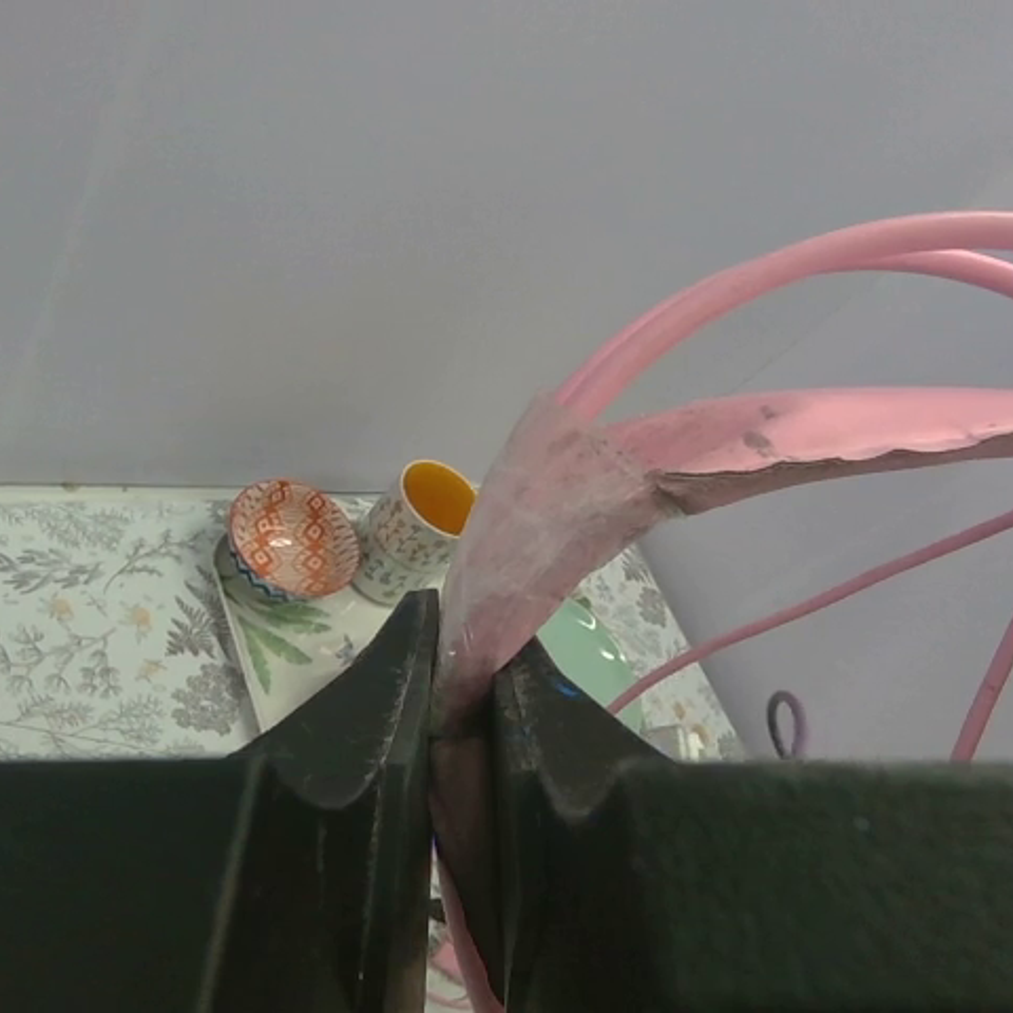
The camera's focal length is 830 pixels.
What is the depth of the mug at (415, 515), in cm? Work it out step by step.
Actual size: about 14.2 cm
Edge pixels: (381, 603), (437, 462)
Size in pixels = sqrt((437 - 381)^2 + (603 - 462)^2) = 152 px
Depth = focal length * actual size / size in pixels = 830 * 14.2 / 152 = 77.5 cm
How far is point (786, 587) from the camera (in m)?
1.025
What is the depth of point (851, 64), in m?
0.641
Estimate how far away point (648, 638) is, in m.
1.030
